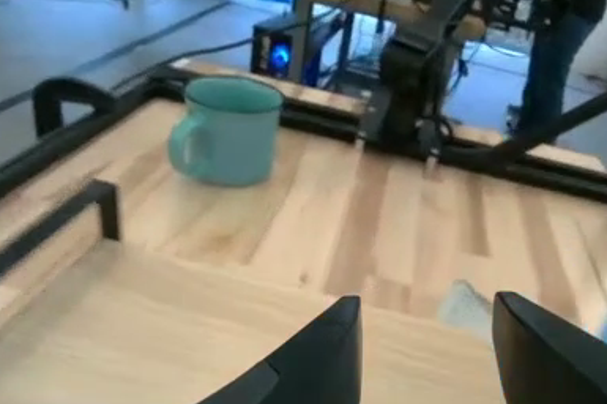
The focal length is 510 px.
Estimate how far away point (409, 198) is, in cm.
65.6
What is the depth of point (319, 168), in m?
0.671
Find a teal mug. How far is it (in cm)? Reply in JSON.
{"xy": [221, 144], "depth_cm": 54.8}
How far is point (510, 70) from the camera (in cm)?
426.2
